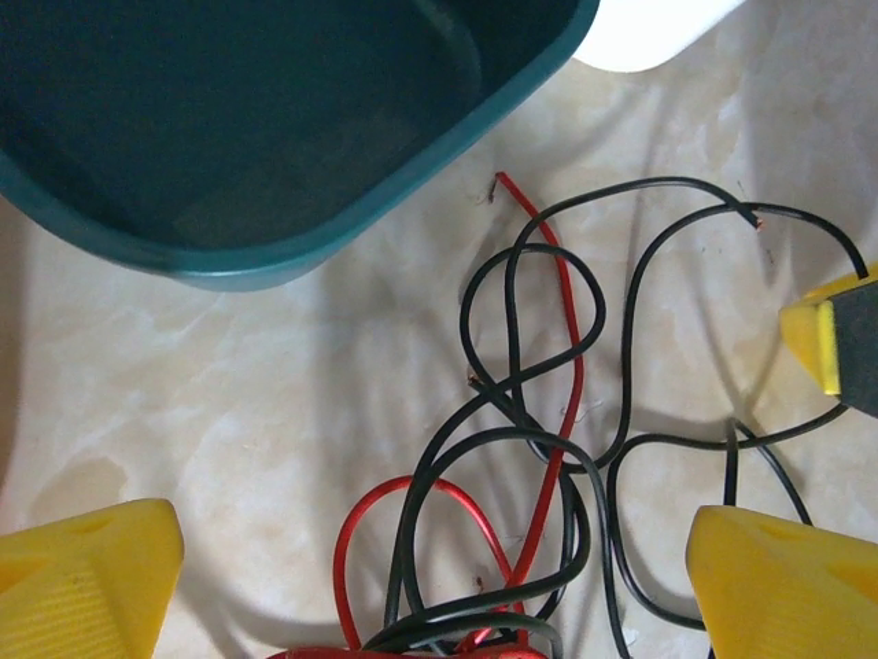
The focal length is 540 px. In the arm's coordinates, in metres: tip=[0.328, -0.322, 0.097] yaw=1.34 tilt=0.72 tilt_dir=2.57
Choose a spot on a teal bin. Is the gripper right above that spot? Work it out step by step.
Teal bin: at (209, 144)
Spot straight below the gripper: (363, 495)
Error right in the image ~ -0.054 m
Error up in the image ~ 0.108 m
Image right, in the arm's axes = (cos(yaw), sin(yaw)) = (cos(1.34), sin(1.34)) = (0.229, 0.973)
Image up, in the arm's axes = (-sin(yaw), cos(yaw)) = (-0.973, 0.229)
Move = error right * image right + error up * image up = -0.054 * (0.229, 0.973) + 0.108 * (-0.973, 0.229) = (-0.117, -0.028) m
Target = tip + move = (0.328, -0.322) + (-0.117, -0.028) = (0.211, -0.350) m
Distance to move = sqrt((-0.117)**2 + (-0.028)**2) = 0.120 m
Lined up (within 0.02 m)? 0.120 >= 0.02, so no
